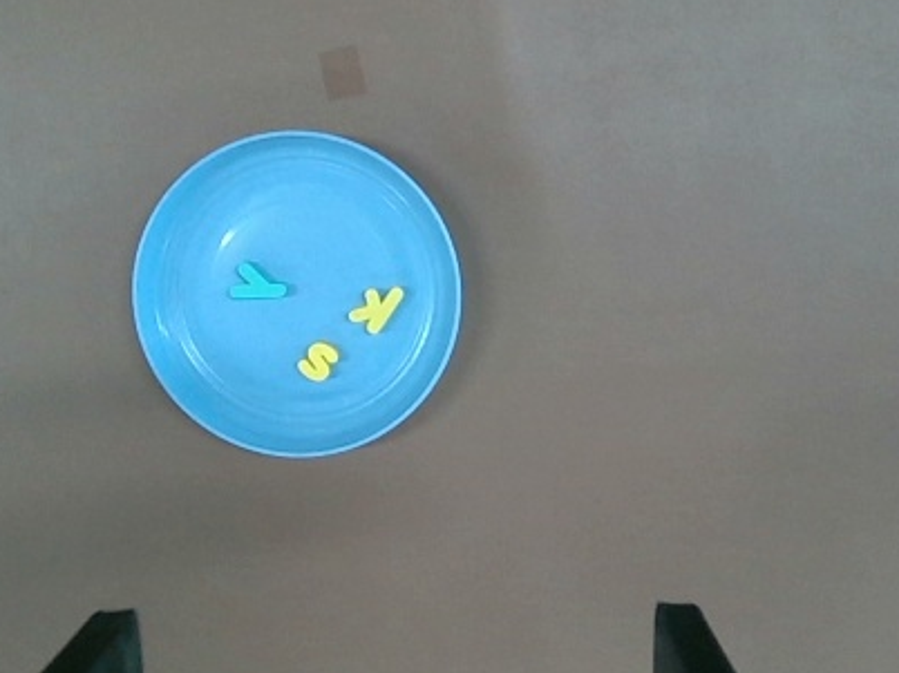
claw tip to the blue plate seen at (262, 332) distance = 39.6 cm
